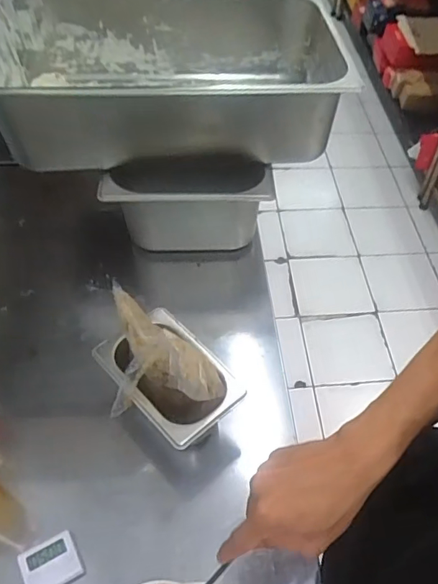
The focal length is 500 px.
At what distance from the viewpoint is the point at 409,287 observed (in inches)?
84.62

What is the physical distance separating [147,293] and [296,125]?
0.36 meters

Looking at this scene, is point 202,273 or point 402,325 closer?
point 202,273

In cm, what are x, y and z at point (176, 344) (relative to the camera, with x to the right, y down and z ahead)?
(-4.3, 5.6, 52.8)

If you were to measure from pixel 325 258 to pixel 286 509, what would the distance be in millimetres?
1792

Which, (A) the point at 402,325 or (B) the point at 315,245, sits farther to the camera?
(B) the point at 315,245

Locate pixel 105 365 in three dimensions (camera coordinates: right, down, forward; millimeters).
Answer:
(-139, 92, 636)

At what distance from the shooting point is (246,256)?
0.92 metres

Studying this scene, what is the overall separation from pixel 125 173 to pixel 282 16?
464 millimetres

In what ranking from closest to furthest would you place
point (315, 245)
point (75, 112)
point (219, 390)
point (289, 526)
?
point (289, 526), point (219, 390), point (75, 112), point (315, 245)

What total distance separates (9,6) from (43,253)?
0.40 meters

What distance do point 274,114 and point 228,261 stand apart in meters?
0.28

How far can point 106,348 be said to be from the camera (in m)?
0.64

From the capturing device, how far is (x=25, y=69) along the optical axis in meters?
0.93

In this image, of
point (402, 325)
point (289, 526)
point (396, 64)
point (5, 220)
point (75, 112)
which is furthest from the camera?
point (396, 64)

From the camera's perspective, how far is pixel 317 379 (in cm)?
201.5

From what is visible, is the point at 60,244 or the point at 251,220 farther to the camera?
the point at 60,244

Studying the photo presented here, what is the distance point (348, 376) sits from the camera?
2024mm

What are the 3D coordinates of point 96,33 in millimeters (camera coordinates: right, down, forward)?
(-210, -451, 930)

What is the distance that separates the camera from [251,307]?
37.56 inches

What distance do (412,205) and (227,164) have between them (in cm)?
173.2

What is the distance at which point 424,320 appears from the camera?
6.262ft

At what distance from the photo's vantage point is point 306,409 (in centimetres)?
160.7
